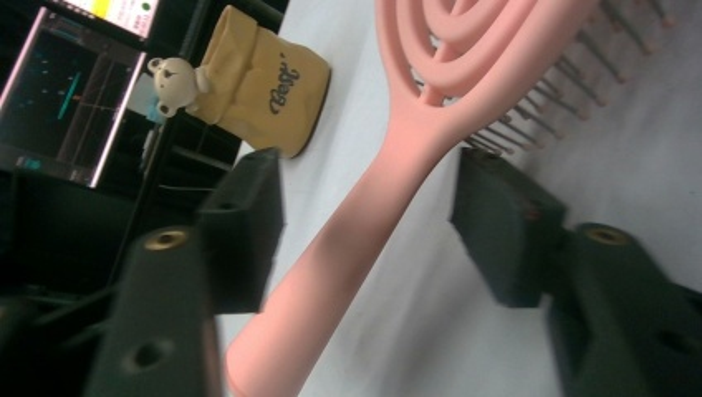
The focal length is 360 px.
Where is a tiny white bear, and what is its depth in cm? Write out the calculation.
Pixel: (181, 83)
Endpoints: (174, 58), (186, 108)
Size in pixels = √((186 − 174)² + (108 − 58)²) = 51 px
True size ≈ 2.8 cm
Distance from the camera = focal length × true size ÷ size in pixels = 360 × 2.8 ÷ 51 = 19.8 cm
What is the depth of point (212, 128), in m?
1.668
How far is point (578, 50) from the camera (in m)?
0.106
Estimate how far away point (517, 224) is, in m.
0.071
